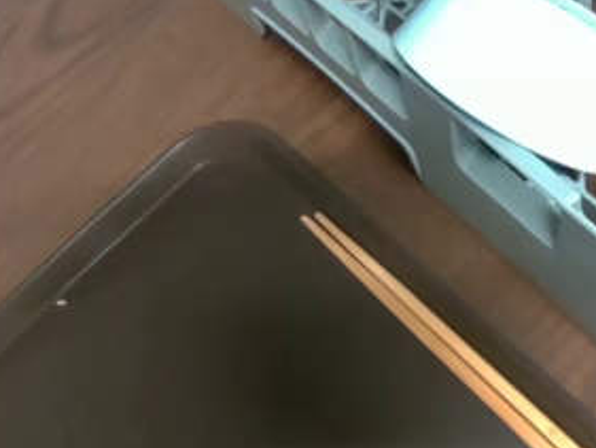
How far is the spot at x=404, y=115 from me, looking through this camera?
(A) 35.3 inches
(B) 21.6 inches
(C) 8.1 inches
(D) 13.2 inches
D
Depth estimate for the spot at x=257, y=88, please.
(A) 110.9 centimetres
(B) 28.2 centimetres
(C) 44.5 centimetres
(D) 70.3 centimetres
C
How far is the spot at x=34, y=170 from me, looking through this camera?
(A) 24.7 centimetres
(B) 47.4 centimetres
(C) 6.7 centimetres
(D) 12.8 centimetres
B
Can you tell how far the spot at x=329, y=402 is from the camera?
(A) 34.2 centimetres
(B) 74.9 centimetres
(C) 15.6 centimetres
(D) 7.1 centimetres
A
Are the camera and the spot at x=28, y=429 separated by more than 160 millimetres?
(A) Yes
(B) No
A
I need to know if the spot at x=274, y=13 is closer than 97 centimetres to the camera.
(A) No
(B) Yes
B
